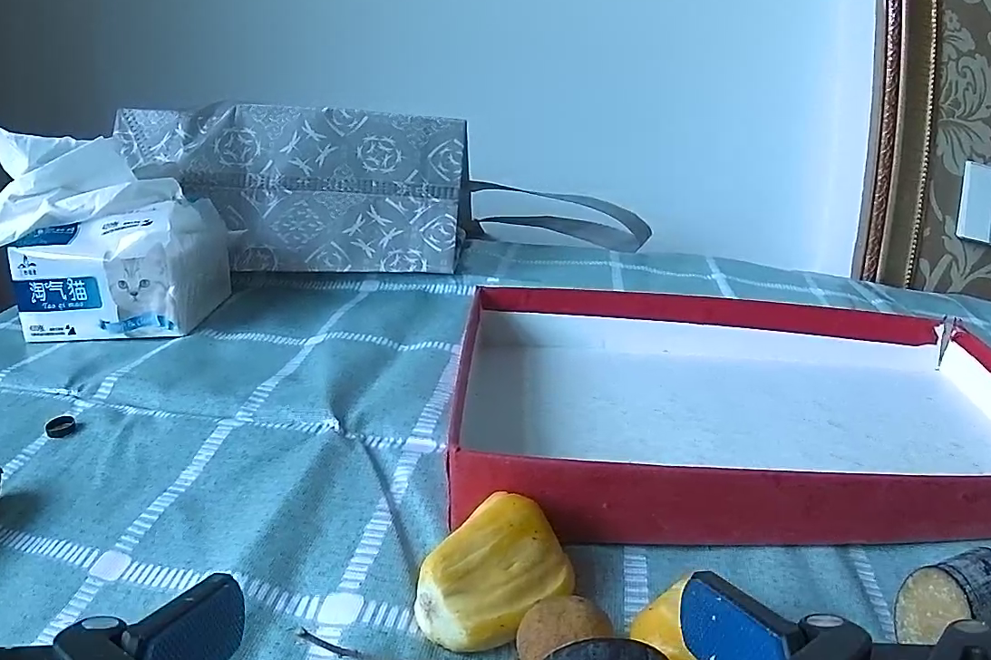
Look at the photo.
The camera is 146 mm above the table.
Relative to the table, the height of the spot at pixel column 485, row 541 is 25 mm.
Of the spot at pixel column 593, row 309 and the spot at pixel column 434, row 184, the spot at pixel column 434, row 184 is higher.
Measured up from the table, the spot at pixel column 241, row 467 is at 0 mm.
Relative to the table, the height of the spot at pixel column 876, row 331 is 23 mm.
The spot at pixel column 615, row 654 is 32 mm above the table.
